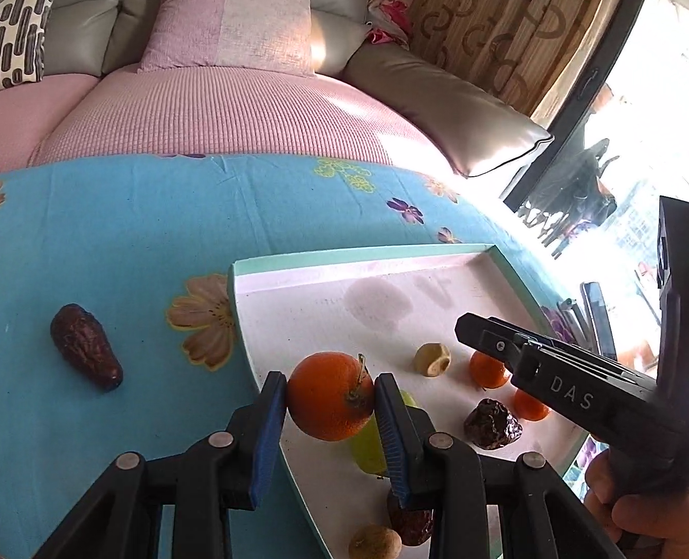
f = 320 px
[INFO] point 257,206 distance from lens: 272 mm
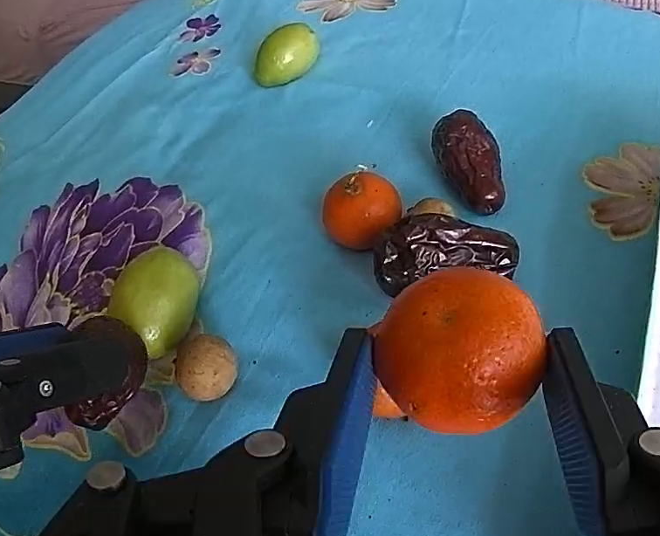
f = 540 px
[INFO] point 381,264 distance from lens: 204 mm
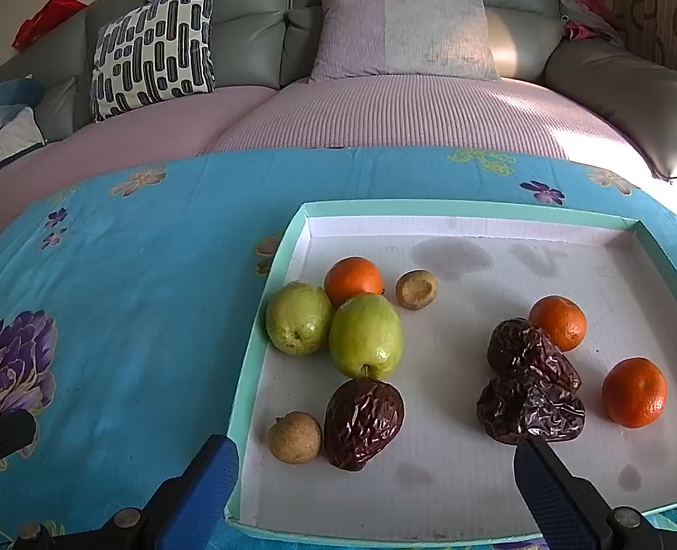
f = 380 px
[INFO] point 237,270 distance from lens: 291 mm
